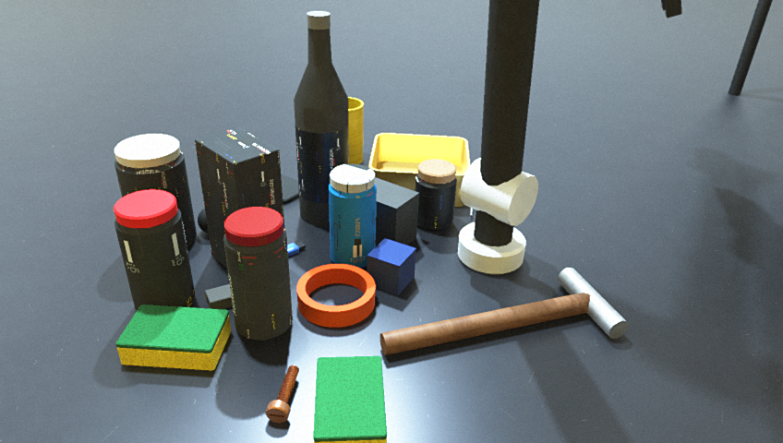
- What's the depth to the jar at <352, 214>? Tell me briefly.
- The jar at <352, 214> has a depth from the camera of 29.8in.
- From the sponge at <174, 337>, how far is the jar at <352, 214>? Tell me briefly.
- The estimated distance from the jar at <352, 214> to the sponge at <174, 337> is 10.0in.
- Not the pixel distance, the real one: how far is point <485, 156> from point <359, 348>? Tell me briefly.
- The estimated distance from point <359, 348> to point <485, 156> is 11.0in.
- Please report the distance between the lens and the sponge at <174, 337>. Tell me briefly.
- Measured from the camera, the sponge at <174, 337> is 25.1in away.
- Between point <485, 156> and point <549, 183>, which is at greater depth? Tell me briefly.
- Of point <485, 156> and point <549, 183>, the camera is farther from point <549, 183>.
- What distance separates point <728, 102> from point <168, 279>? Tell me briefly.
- The Euclidean distance from point <728, 102> to point <168, 279> measures 53.4in.
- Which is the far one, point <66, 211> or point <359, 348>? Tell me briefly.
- For point <66, 211> versus point <359, 348>, the deeper object is point <66, 211>.
